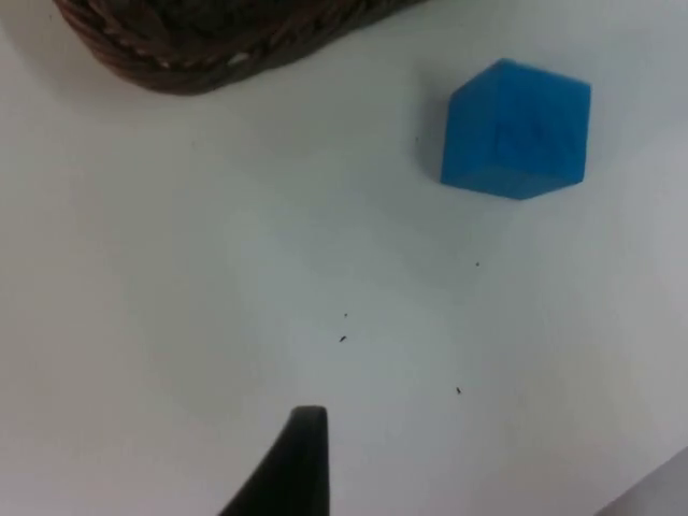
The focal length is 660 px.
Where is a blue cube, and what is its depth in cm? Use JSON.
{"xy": [517, 123], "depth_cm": 29.6}
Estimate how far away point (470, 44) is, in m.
0.35
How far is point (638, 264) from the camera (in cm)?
36.8
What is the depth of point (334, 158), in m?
0.32
